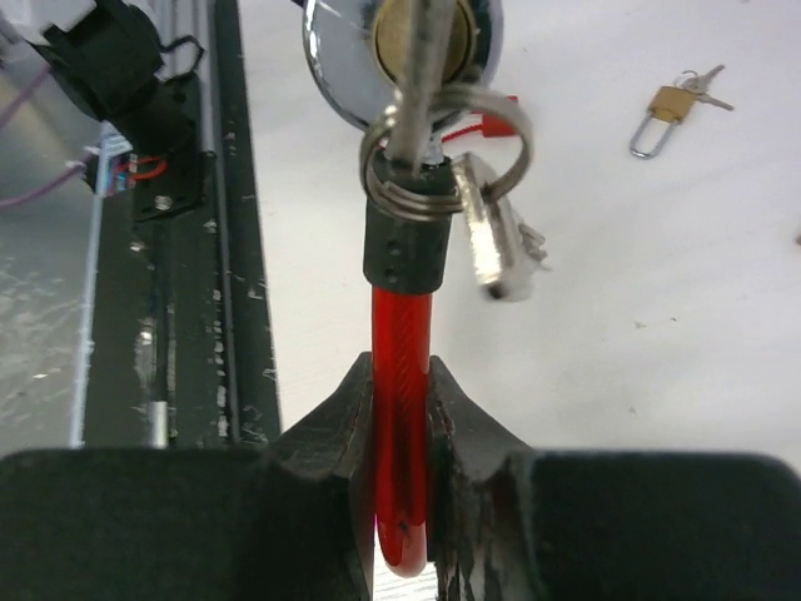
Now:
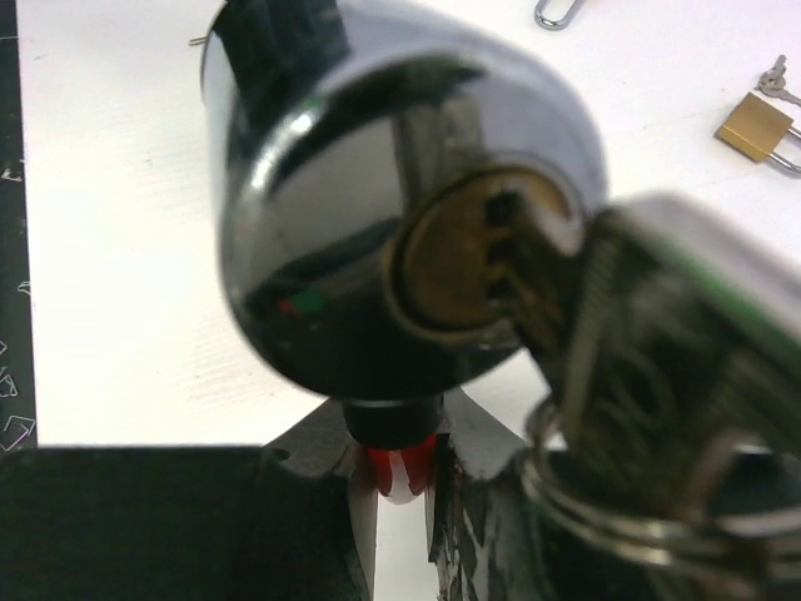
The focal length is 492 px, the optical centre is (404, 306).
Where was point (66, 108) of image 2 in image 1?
[290, 248]
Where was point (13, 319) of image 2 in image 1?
[263, 395]
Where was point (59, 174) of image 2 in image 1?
[289, 296]
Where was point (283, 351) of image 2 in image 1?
moved
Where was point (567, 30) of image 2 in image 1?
[658, 158]
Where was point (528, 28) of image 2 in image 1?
[624, 158]
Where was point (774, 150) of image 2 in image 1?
out of view
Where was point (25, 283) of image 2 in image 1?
[269, 370]
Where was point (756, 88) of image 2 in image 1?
out of view
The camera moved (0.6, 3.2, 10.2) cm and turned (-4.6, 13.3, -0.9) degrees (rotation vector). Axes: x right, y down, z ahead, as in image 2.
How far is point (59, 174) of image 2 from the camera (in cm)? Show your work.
Same point in image 1: (289, 296)
Lens distortion: small
Without the rotation = (289, 296) rotated by (4.6, -13.3, 0.9) degrees = (159, 251)
Parallax in x = 159 - 59 = 100 px
Pixels from centre = 159 - 404 = -245 px
Depth = (focal length * move right - pixels from centre * move ahead) / parallax = (492 * 0.6 - (-245) * 10.2) / 100 = (295.2 - (-2499)) / 100 = 2794.2 / 100 = 27.9 cm
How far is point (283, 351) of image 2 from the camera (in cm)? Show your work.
Same point in image 1: it moved, so can't triangulate
Depth by eye ≈ 7.0 cm
